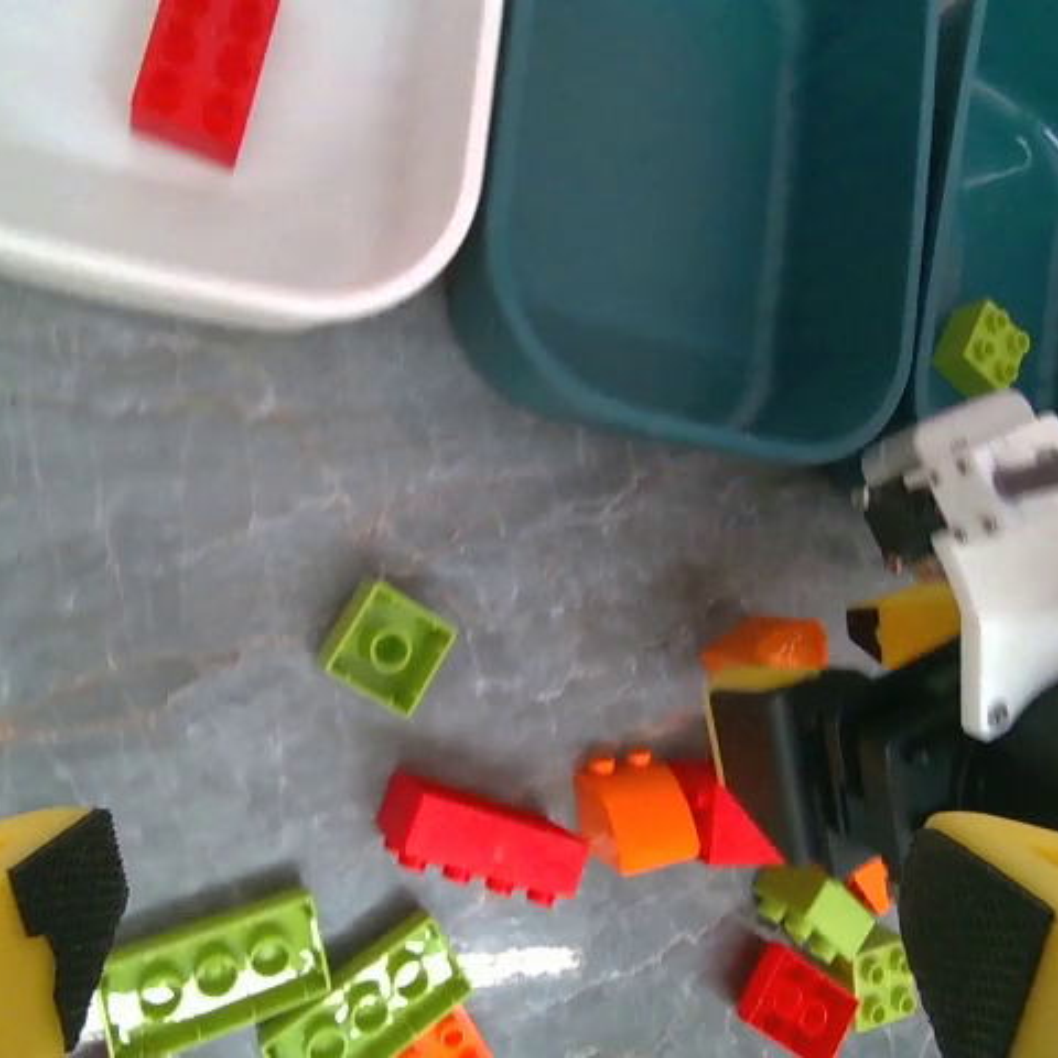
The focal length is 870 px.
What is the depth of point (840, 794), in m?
0.232
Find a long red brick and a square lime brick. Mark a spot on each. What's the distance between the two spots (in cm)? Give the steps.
Long red brick: pixel (481, 834), depth ~ 27.1 cm
Square lime brick: pixel (389, 646), depth ~ 27.6 cm
Difference in the image plane ~ 6.5 cm
Depth difference = 27.6 - 27.1 = 0.5 cm
Distance = sqrt(difference in the image plane**2 + depth difference**2) = sqrt(6.5**2 + 0.5**2) = 6.5 cm
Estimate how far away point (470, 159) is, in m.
0.239
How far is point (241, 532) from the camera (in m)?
0.275
